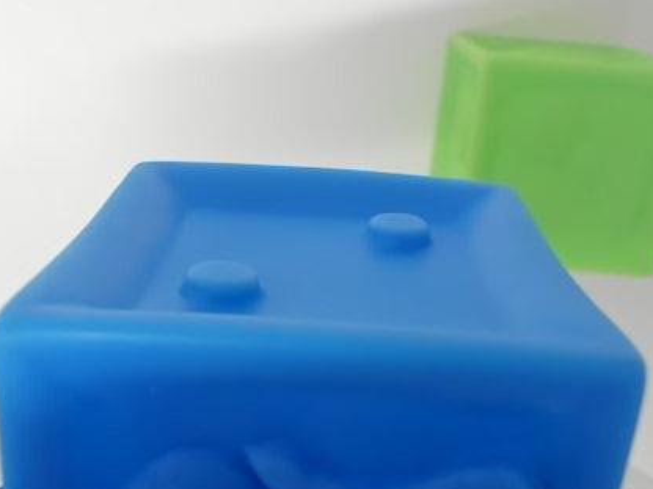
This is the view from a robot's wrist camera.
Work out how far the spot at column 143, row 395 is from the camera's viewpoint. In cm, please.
7.0

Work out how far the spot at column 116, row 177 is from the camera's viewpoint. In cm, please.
25.2

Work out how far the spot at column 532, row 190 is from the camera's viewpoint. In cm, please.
20.1

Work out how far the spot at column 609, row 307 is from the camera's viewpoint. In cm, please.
26.8

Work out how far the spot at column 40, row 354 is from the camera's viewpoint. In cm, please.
6.9

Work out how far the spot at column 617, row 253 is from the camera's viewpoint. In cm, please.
20.7

